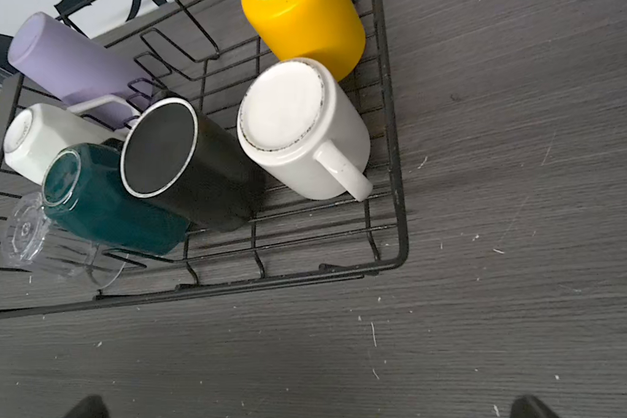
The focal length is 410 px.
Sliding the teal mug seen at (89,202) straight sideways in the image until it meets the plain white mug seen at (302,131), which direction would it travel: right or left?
Right.
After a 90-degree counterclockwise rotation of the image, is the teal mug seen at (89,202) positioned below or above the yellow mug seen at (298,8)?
Below.
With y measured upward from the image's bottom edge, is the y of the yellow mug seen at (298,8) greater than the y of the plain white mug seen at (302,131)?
Yes.
